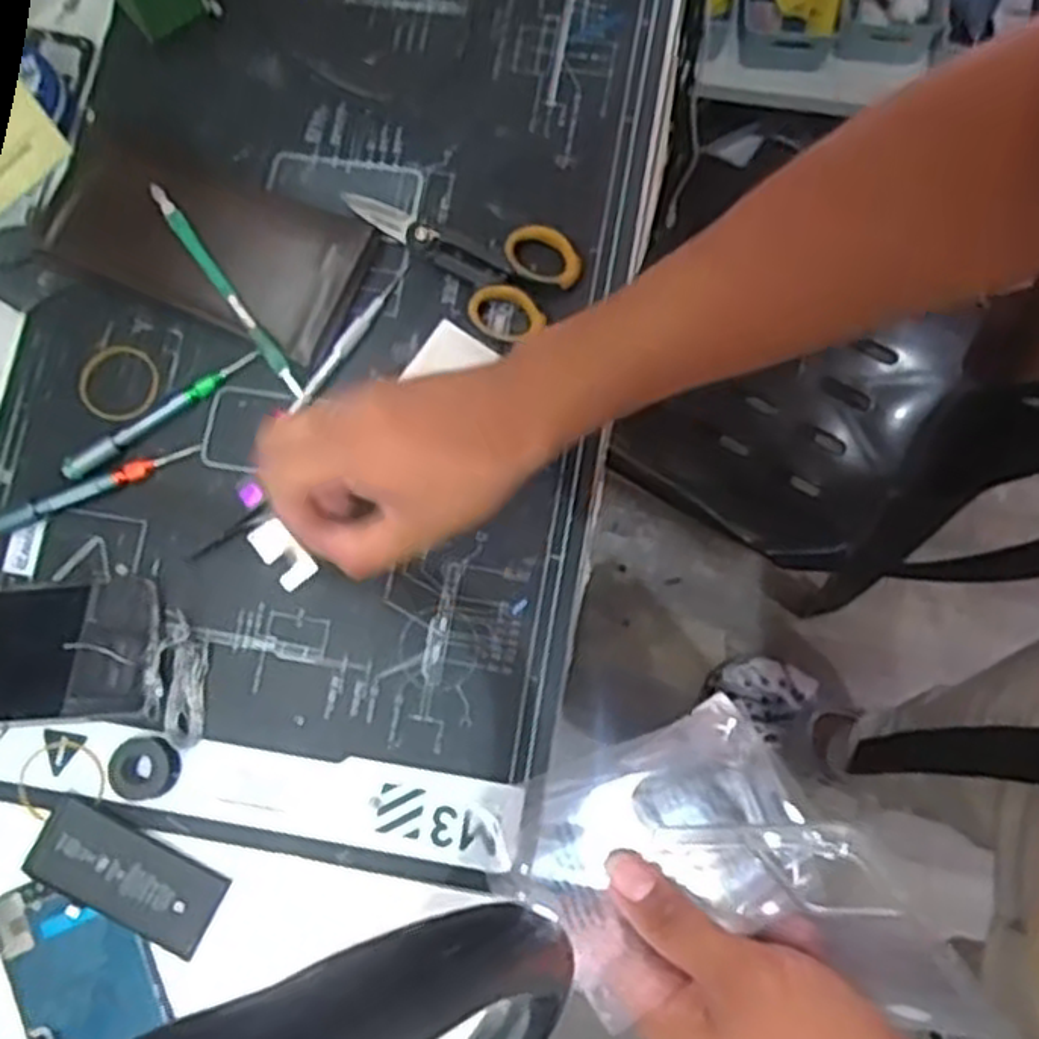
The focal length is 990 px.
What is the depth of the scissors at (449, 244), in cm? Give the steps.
Edge pixels: (352, 192), (513, 343)
True span parallel to the image plane ≈ 12.3 cm
Span in the image = √((513 − 352)² + (343 − 192)²) = 221 px
Distance = focal length × true span ÷ span in the image = 990 × 12.3 ÷ 221 = 55.1 cm
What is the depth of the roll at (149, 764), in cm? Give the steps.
Edge pixels: (107, 767), (181, 767)
True span parallel to the image plane ≈ 3.8 cm
Span in the image = 181 − 107 = 74 px
Distance = focal length × true span ÷ span in the image = 990 × 3.8 ÷ 74 = 50.8 cm
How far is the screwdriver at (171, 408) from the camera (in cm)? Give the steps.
Edge pixels: (63, 476), (257, 356)
True span parallel to the image plane ≈ 12.6 cm
Span in the image = √((257 − 63)² + (476 − 356)²) = 228 px
Distance = focal length × true span ÷ span in the image = 990 × 12.6 ÷ 228 = 54.7 cm
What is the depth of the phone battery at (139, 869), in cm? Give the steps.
Edge pixels: (41, 830), (211, 920)
True span parallel to the image plane ≈ 9.8 cm
Span in the image = √((211 − 41)² + (920 − 830)²) = 192 px
Distance = focal length × true span ÷ span in the image = 990 × 9.8 ÷ 192 = 50.5 cm
